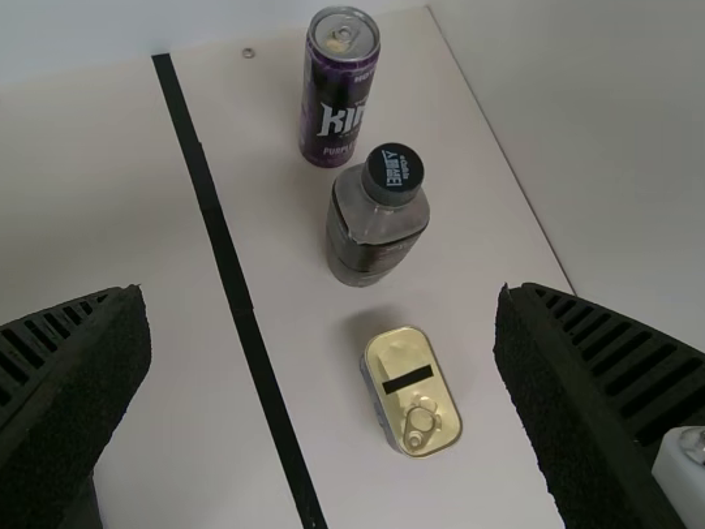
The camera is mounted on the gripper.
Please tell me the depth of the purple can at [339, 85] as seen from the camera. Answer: Around 398 millimeters.
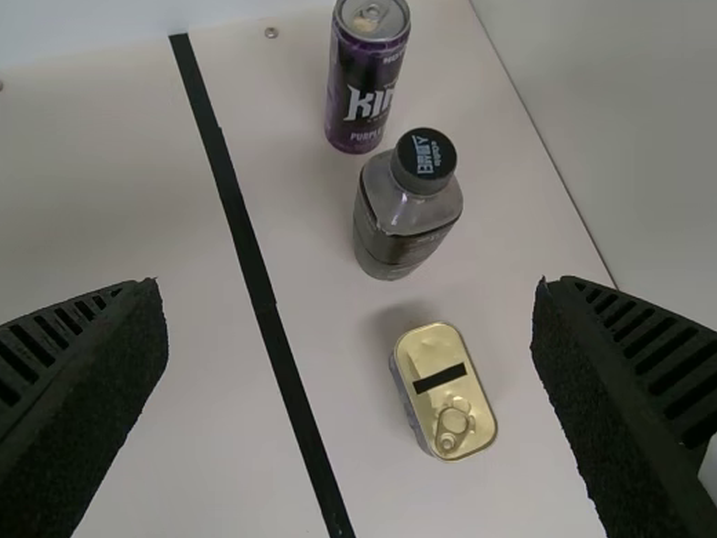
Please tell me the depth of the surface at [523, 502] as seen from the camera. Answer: Around 430 millimeters.
